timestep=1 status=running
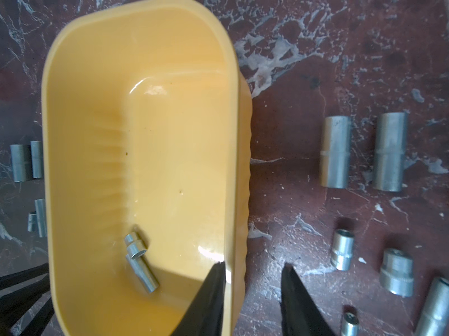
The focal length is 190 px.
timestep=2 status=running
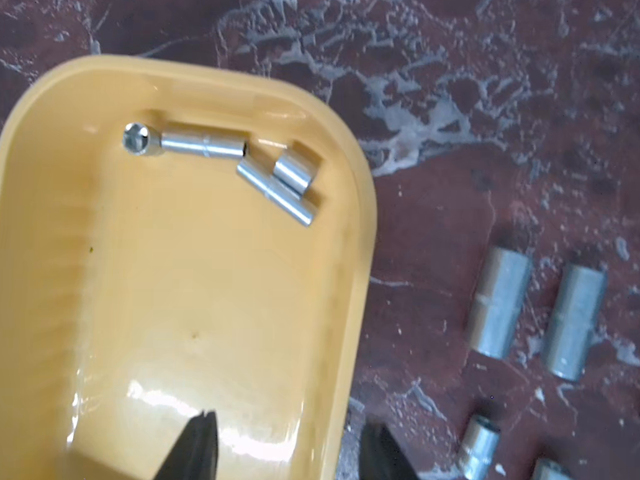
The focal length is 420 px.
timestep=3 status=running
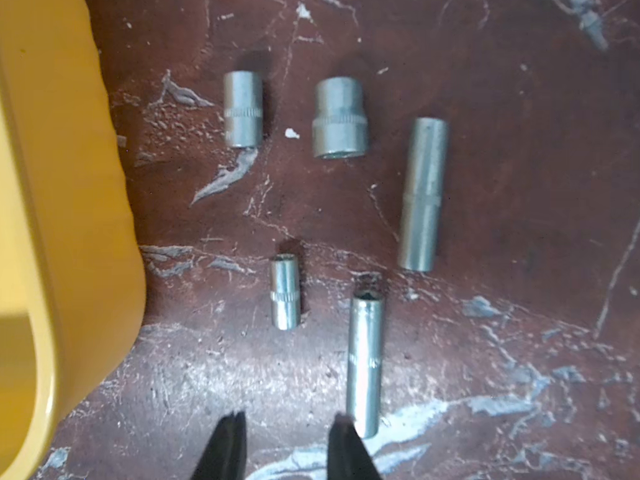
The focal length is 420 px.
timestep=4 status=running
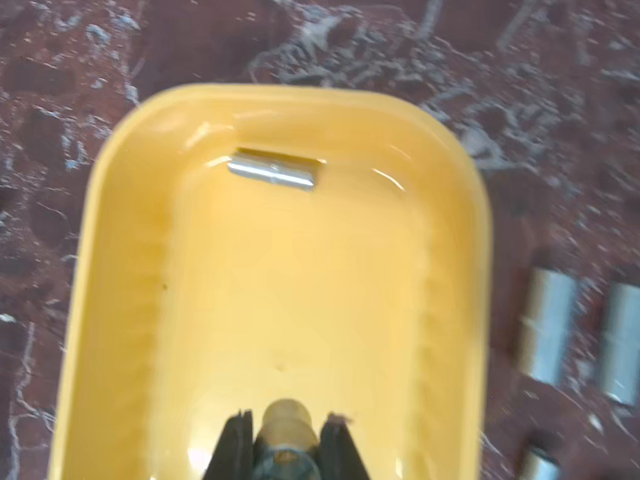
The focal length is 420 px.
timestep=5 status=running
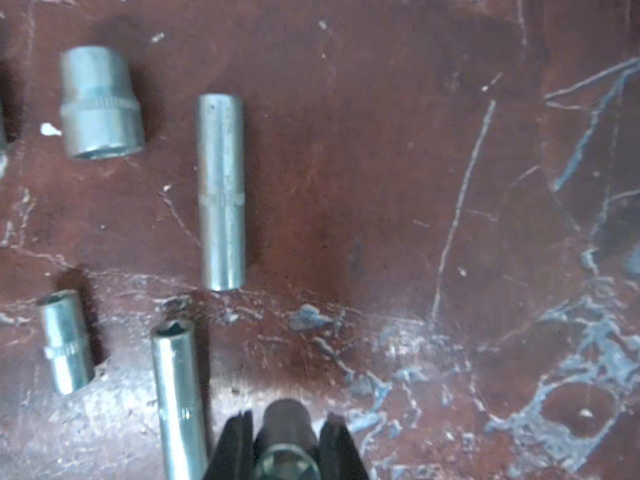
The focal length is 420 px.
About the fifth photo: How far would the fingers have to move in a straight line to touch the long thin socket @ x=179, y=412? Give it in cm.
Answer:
3.4
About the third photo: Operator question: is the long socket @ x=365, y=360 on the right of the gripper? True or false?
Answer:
True
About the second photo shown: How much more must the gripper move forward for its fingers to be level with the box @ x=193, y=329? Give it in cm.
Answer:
11.5
